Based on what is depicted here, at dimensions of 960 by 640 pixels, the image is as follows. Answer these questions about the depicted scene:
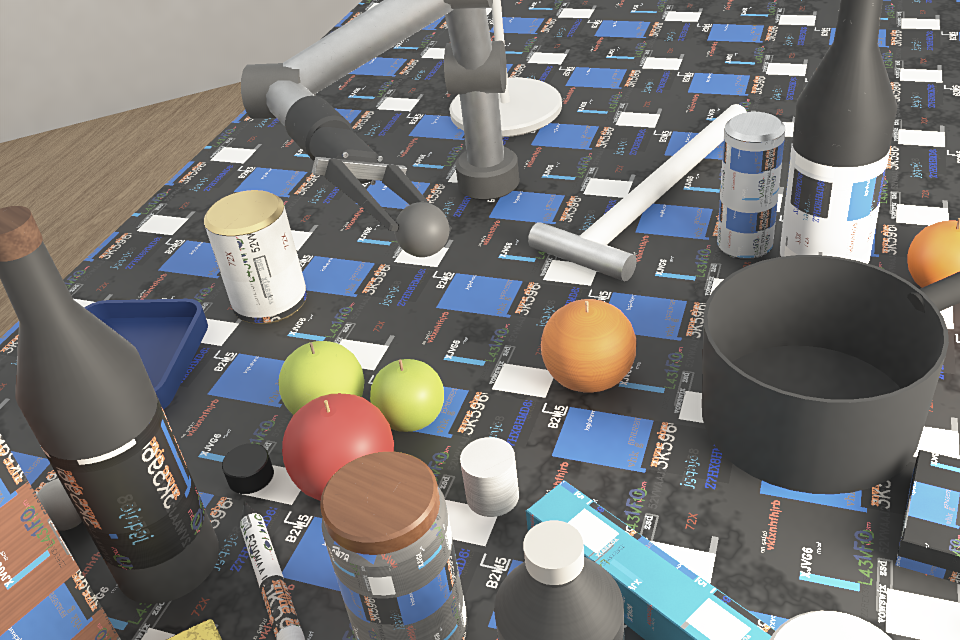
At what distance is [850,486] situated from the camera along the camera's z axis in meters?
0.699

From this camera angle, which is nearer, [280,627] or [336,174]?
[280,627]

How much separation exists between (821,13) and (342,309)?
0.857m

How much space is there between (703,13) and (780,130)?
61.6 centimetres

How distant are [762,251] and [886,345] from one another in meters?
0.182

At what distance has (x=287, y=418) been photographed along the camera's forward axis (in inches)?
32.52

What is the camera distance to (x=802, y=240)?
2.708ft

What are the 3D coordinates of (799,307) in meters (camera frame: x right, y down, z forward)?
(0.265, -0.010, 0.802)

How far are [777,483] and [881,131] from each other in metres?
0.285

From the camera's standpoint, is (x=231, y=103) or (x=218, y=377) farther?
(x=231, y=103)

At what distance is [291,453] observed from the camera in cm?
70.9

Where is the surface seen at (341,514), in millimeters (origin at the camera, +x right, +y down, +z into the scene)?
(-79, 111, 551)

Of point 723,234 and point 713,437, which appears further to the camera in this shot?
point 723,234

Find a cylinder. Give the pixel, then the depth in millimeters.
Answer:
(490,476), 694 millimeters

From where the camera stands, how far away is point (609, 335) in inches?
30.27

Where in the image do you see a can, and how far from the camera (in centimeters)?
(750, 184), 87.8 centimeters

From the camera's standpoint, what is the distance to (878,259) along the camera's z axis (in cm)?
91.4

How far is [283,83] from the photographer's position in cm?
91.7

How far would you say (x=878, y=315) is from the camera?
2.527 feet
